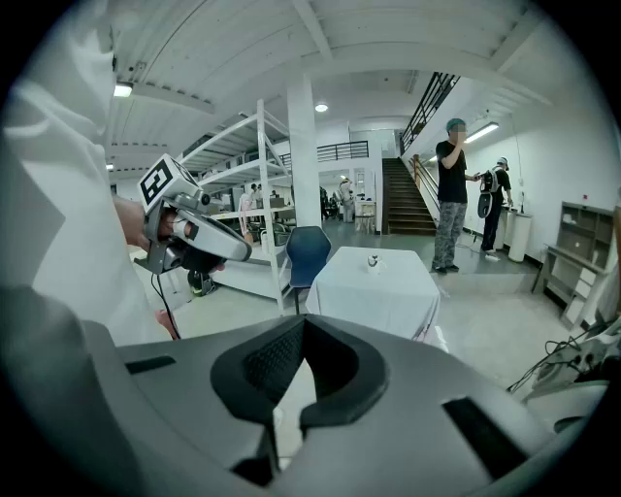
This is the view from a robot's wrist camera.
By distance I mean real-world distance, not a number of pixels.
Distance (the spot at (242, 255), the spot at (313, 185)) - 1.52 m
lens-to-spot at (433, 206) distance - 3.25 m
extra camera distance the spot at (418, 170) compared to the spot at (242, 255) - 3.61 m
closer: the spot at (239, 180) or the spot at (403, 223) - the spot at (239, 180)
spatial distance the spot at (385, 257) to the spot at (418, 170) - 4.77 m
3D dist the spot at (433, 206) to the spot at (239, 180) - 4.55 m
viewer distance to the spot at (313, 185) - 1.54 m
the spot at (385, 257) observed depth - 1.00 m
